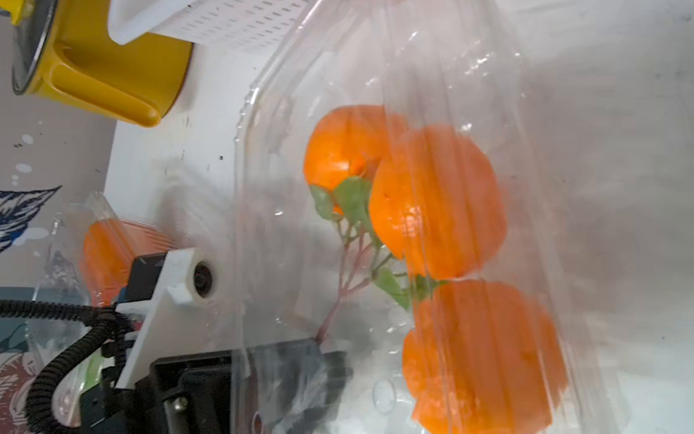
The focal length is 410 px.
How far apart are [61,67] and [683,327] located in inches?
20.02

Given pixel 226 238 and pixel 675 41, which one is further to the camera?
pixel 226 238

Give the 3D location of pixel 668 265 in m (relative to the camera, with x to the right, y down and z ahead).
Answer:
(0.131, 0.018, 0.146)

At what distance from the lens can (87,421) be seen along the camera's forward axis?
20.1 centimetres

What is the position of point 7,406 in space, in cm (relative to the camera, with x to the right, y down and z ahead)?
(-46.9, 25.2, 65.5)

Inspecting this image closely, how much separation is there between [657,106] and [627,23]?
42mm

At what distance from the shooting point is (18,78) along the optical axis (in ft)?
1.585

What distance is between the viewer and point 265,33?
0.330 metres

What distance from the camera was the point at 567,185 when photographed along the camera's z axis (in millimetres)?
182

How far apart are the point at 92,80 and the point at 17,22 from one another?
0.355ft

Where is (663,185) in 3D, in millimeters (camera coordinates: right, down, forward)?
(133, -12, 153)

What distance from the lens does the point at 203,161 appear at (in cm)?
45.5

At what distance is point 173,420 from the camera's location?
19.7 centimetres

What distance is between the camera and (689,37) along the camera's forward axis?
0.512 ft

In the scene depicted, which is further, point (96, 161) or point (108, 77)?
point (96, 161)

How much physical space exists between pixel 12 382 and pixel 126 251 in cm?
42.8

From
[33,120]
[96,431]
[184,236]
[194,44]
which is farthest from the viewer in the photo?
[33,120]

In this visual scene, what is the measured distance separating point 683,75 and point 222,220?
0.362m

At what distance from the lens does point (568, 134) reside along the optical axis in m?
0.186

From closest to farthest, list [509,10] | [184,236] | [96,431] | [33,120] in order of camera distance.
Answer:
[96,431] → [509,10] → [184,236] → [33,120]

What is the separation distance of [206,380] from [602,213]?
0.200m

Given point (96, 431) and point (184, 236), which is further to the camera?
point (184, 236)

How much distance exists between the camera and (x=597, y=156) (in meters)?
0.174
